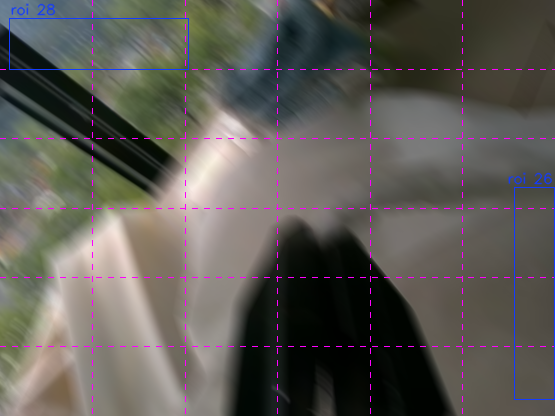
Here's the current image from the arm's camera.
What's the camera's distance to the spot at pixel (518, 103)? 21.1cm
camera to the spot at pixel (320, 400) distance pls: 6.3cm
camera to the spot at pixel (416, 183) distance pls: 7.2cm
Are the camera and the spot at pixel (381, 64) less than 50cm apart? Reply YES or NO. YES
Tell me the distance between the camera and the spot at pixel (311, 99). 27.4cm
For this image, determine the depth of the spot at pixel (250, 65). 29.3cm
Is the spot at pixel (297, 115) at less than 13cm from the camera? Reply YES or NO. NO
